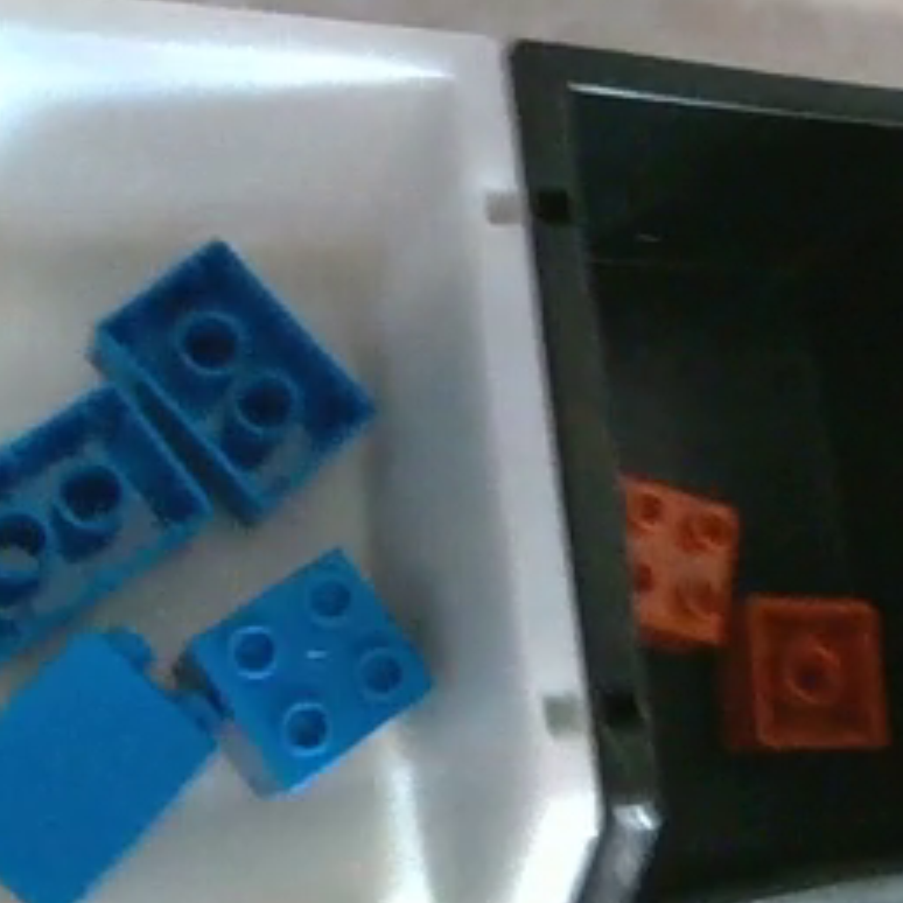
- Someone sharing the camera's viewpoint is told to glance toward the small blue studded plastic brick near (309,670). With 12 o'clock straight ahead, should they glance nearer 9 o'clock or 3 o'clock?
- 9 o'clock
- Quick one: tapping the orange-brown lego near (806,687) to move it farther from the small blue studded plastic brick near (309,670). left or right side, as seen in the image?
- left
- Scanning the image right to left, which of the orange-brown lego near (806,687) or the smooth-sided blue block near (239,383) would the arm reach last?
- the smooth-sided blue block
